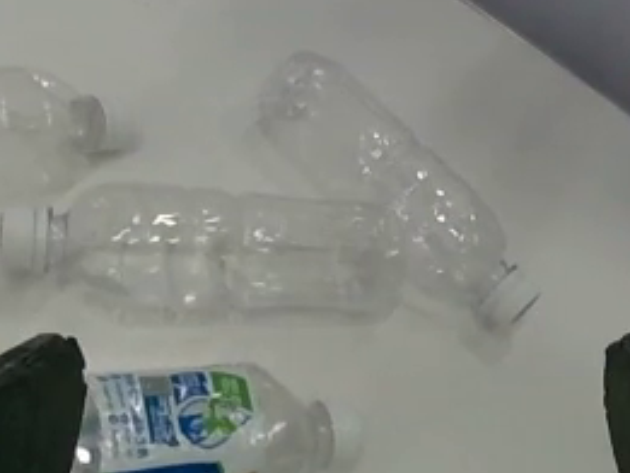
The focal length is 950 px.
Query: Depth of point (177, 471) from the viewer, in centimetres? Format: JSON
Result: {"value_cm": 39.6}
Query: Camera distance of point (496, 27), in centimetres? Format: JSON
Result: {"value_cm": 79.5}
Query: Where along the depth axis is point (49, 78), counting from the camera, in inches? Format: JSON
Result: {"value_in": 21.4}
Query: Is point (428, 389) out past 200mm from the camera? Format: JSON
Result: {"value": true}
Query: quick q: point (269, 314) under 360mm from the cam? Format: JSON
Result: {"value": false}
